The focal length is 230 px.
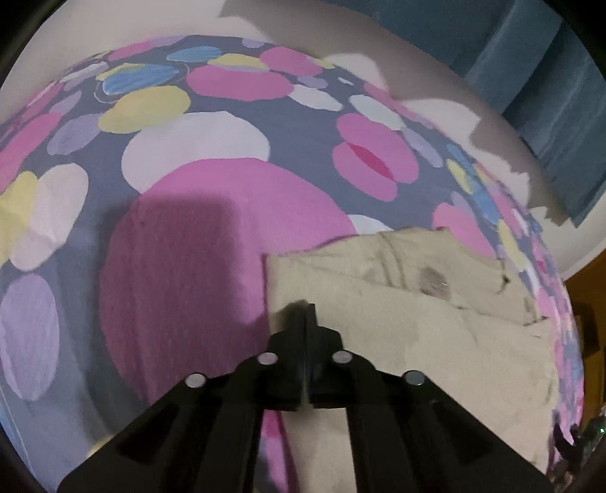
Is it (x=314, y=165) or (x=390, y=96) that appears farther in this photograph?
(x=390, y=96)

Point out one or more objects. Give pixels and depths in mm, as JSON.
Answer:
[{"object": "dotted bedsheet", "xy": [182, 125], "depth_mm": 160}]

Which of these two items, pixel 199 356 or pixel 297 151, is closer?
pixel 199 356

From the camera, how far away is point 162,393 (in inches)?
2.90

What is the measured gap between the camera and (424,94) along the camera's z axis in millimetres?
413

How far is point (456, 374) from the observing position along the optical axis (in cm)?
13.0

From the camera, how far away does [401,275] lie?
0.155m

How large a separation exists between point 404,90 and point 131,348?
0.635 m

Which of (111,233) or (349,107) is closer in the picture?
(111,233)

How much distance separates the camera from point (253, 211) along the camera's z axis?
0.459ft

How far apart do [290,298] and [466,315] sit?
15.9 centimetres

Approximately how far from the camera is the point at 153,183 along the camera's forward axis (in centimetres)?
12.4

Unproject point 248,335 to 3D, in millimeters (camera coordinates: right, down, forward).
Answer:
(-26, 39, 103)

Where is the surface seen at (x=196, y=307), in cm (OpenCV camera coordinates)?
(-5.1, 2.6, 10.0)

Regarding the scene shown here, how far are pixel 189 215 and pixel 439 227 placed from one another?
0.231 meters

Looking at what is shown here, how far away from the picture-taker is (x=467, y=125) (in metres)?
0.449

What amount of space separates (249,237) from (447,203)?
25.5 centimetres

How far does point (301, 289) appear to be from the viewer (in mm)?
122
